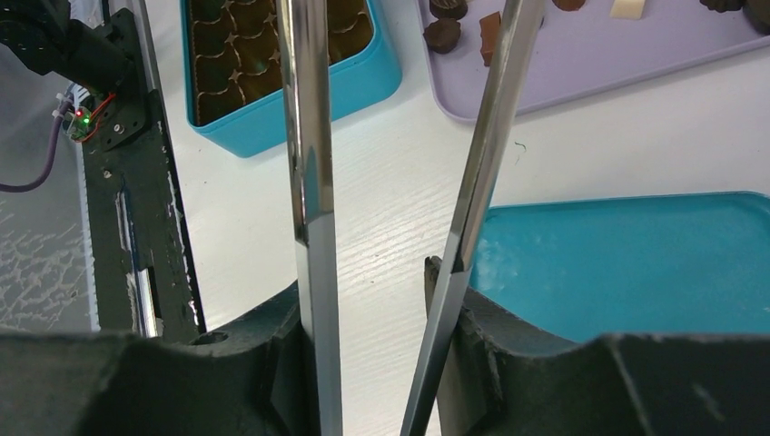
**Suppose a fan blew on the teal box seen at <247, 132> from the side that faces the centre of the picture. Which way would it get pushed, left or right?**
Left.

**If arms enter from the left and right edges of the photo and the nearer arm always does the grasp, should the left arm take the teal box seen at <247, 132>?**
Yes.

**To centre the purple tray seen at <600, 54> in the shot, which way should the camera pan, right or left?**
Right.

